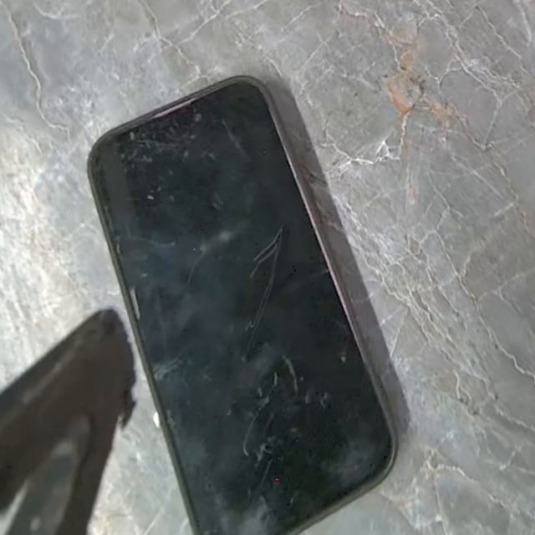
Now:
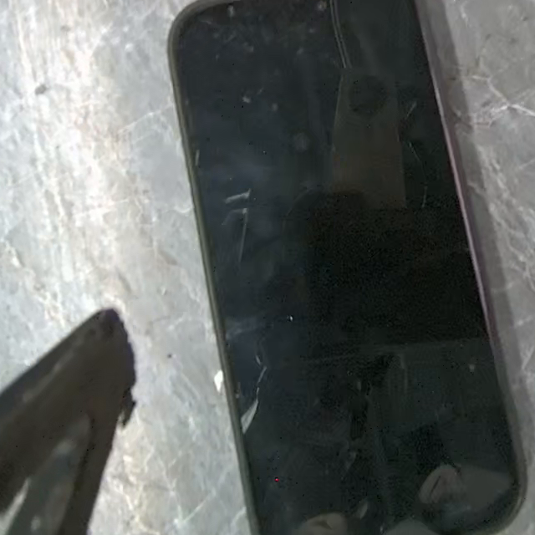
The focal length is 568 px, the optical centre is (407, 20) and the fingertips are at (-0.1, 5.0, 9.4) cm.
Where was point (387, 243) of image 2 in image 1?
[266, 281]
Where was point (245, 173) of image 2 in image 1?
[155, 251]
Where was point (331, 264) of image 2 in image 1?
[227, 305]
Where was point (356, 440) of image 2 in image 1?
[263, 435]
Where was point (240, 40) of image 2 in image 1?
[140, 155]
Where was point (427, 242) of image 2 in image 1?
[295, 273]
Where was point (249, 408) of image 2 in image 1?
[179, 429]
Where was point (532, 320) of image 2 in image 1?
[392, 317]
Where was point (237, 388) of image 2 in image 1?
[168, 415]
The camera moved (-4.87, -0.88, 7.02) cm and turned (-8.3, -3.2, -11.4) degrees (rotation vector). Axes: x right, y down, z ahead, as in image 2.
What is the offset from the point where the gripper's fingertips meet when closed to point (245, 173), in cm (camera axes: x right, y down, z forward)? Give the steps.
Match in image 1: (155, 251)
Lens distortion: small
Without the rotation = (155, 251) rotated by (8.3, 3.2, 11.4) degrees = (171, 109)
Shift in x = 171 - 245 = -74 px
Pixels from centre = 171 - 407 = -236 px
Depth = (focal length * move right - pixels from centre * move ahead) / shift = (568 * (-4.87) - (-236) * 7.02) / (-74) = (-2766.16 - (-1656.72)) / (-74) = -1109.44 / (-74) = 15.0 cm
Right of the camera ≈ -4.3 cm
Down from the camera ≈ 3.8 cm
Offset = (right, down, depth) - fingertips = (-4.3, 3.8, 15.0) - (-0.1, 5.0, 9.4) = (-4.2, -1.2, 5.6) cm
Between the fingers? no
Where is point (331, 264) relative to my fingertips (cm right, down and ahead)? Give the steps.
Match in image 1: (227, 305)
Lens distortion: small
Without the rotation = (227, 305) rotated by (8.3, 3.2, 11.4) degrees = (229, 171)
Shift in x = 229 - 331 = -102 px
Pixels from centre = 229 - 407 = -178 px
Depth = (focal length * move right - pixels from centre * move ahead) / shift = (568 * (-4.87) - (-178) * 7.02) / (-102) = (-2766.16 - (-1249.56)) / (-102) = -1516.6 / (-102) = 14.9 cm
Right of the camera ≈ -2.0 cm
Down from the camera ≈ 6.0 cm
Offset = (right, down, depth) - fingertips = (-2.0, 6.0, 14.9) - (-0.1, 5.0, 9.4) = (-1.9, 1.0, 5.5) cm
Between the fingers? no
